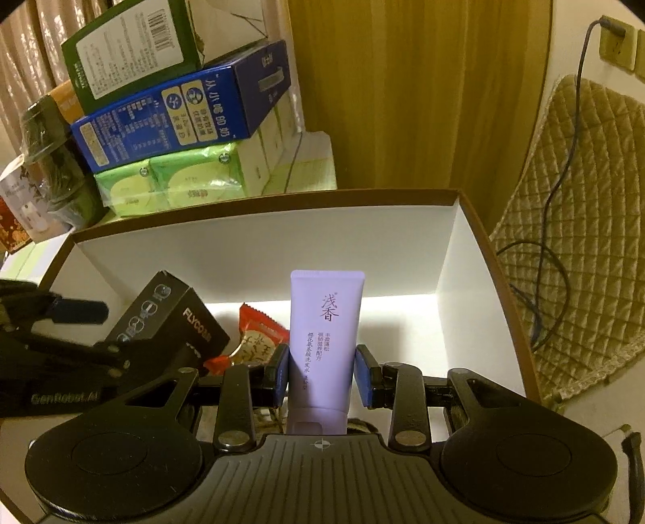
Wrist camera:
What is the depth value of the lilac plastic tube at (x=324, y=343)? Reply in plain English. It's roughly 135 mm from the lens.
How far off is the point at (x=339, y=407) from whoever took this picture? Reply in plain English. It's roughly 128 mm from the lens.
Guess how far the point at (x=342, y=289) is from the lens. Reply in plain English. Depth: 144 mm.
